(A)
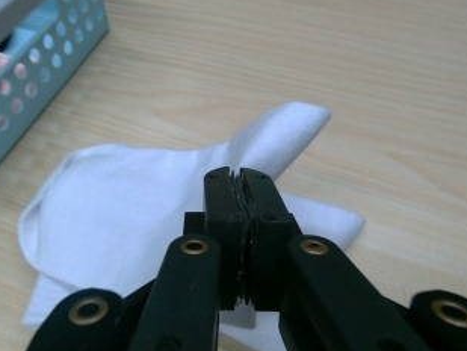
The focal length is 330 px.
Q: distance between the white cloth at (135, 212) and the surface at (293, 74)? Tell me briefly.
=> Looks like 16.0 cm.
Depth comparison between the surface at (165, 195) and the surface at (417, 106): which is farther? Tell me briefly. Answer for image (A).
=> The surface at (417, 106) is the farther one.
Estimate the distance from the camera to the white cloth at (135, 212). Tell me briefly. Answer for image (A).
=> It's about 18.2 cm away.
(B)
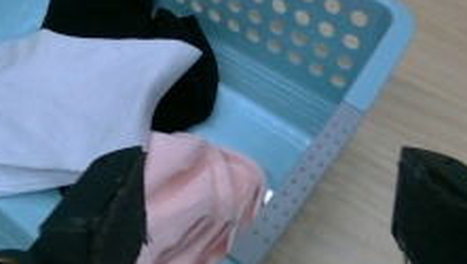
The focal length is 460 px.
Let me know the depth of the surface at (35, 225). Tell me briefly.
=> Estimated at 23.9 cm.
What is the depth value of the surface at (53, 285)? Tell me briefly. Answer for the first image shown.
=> About 16.1 cm from the camera.
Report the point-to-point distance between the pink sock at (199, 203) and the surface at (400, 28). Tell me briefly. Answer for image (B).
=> About 12.2 cm.
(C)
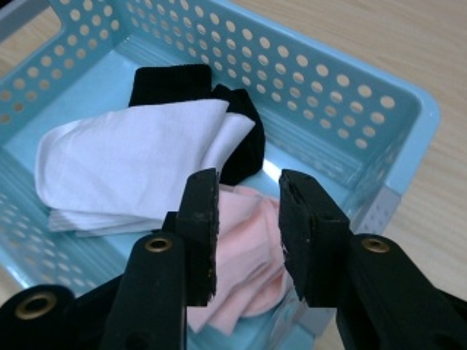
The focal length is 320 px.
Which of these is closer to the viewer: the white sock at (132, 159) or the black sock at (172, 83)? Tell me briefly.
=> The white sock, it seems.
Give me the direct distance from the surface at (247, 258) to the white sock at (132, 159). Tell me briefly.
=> Straight line: 10.5 cm.
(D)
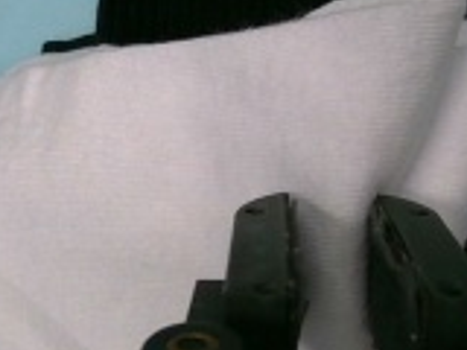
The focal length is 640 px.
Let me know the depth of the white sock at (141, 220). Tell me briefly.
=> I'd say 12.3 cm.
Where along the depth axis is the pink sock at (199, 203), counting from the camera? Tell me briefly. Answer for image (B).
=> Approximately 22.3 cm.
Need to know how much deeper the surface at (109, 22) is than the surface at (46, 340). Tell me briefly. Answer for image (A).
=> Looks like 23.0 cm.
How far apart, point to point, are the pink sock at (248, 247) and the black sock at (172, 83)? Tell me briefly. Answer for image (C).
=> About 15.4 cm apart.
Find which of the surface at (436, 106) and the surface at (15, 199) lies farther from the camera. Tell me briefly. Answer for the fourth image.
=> The surface at (15, 199), by depth.
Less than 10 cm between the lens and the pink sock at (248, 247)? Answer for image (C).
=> no
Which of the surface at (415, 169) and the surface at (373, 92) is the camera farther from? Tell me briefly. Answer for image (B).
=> It's the surface at (373, 92).
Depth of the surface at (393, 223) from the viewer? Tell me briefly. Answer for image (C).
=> 23.3 cm, roughly.
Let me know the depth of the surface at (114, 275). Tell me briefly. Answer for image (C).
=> 22.4 cm.
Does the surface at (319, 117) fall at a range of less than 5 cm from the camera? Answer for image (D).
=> no
